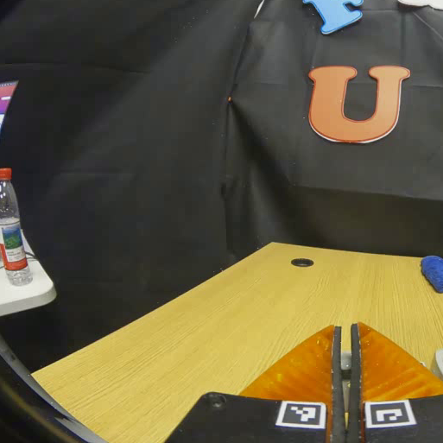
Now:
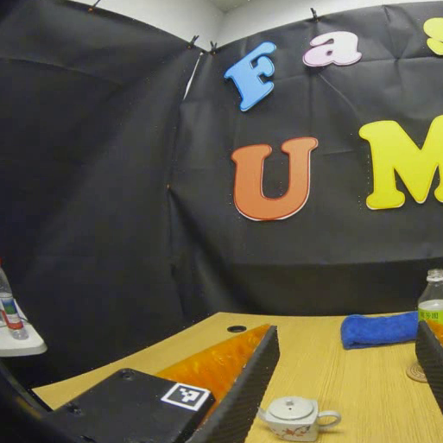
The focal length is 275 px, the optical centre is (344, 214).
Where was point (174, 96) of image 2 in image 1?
[243, 15]
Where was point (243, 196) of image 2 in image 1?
[321, 114]
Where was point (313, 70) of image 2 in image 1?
[406, 8]
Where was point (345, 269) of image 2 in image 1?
[428, 207]
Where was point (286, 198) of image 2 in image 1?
[371, 122]
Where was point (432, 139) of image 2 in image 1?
out of view
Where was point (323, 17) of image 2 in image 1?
out of view
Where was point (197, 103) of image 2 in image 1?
[269, 23]
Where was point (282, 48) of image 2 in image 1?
out of view
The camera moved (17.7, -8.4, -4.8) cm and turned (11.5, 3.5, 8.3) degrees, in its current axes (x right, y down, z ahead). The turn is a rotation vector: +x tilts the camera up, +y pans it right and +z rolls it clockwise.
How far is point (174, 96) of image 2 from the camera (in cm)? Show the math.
Match in image 1: (243, 15)
Lens distortion: too large to triangulate
Depth ~ 91.6 cm
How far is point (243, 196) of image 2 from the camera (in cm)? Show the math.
Match in image 1: (321, 114)
Lens distortion: too large to triangulate
Depth ~ 86.1 cm
